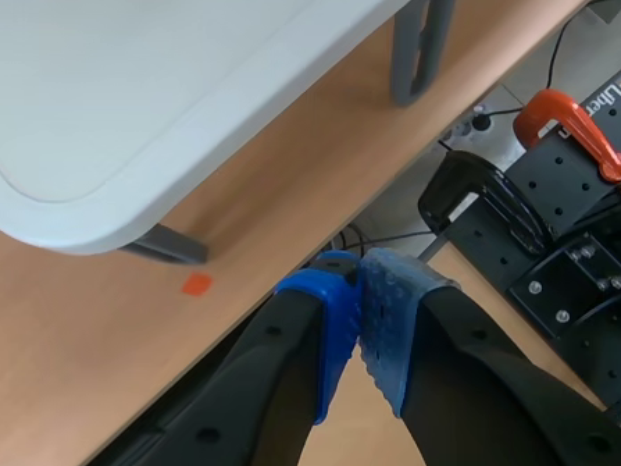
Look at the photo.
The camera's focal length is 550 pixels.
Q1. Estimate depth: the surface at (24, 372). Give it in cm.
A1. 49.1 centimetres

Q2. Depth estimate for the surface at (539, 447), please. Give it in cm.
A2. 6.8 centimetres

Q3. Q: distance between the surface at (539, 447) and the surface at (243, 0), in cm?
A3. 25.8 centimetres

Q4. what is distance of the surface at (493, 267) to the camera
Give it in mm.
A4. 441 millimetres

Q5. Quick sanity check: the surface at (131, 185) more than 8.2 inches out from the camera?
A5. Yes

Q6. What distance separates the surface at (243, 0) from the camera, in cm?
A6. 27.4 centimetres

